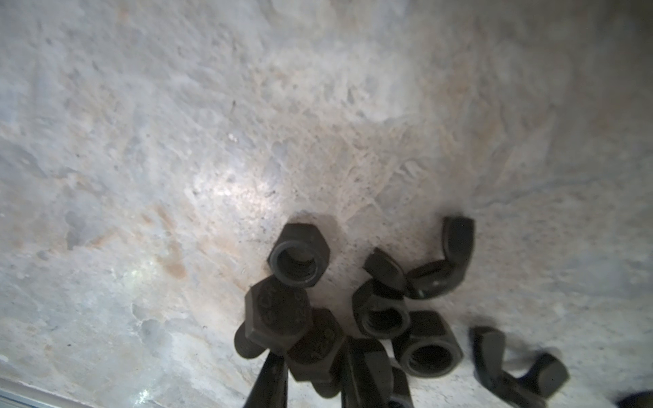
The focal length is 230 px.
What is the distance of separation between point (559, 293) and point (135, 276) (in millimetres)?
170

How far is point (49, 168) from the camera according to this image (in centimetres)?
8.5

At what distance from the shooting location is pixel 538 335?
0.090m

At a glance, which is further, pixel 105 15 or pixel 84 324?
pixel 84 324

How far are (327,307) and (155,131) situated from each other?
0.286 ft

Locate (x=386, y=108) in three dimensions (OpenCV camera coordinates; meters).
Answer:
(0.019, -0.028, 0.064)

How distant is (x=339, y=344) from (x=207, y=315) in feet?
0.208

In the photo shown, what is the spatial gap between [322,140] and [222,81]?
3.3cm

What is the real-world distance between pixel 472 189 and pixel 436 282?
30 millimetres

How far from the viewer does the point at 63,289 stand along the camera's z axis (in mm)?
111

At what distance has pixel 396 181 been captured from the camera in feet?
0.236

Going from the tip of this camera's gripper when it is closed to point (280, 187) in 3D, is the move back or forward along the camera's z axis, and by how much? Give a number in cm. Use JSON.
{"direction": "back", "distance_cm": 1.8}

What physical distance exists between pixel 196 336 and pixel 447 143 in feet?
0.436

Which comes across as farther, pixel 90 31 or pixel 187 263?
pixel 187 263

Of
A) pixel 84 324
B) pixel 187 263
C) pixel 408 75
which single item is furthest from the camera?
pixel 84 324

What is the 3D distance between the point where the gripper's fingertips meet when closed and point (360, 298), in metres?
0.028

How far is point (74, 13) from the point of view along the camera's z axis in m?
0.064

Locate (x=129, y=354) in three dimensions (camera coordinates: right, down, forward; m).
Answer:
(-0.106, 0.073, 0.127)

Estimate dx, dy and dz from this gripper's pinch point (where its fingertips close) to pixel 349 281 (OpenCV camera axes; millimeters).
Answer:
(12, -26, -6)

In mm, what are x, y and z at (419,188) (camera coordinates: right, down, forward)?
(32, -8, 72)

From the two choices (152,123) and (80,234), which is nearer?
(152,123)

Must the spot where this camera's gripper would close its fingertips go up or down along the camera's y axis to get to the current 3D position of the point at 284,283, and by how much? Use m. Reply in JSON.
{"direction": "up", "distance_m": 0.029}

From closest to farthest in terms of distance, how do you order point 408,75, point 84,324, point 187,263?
point 408,75 < point 187,263 < point 84,324

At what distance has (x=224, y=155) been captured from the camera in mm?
75

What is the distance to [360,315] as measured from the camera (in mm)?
84

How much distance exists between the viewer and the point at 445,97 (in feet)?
0.202

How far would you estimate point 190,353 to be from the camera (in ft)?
0.396
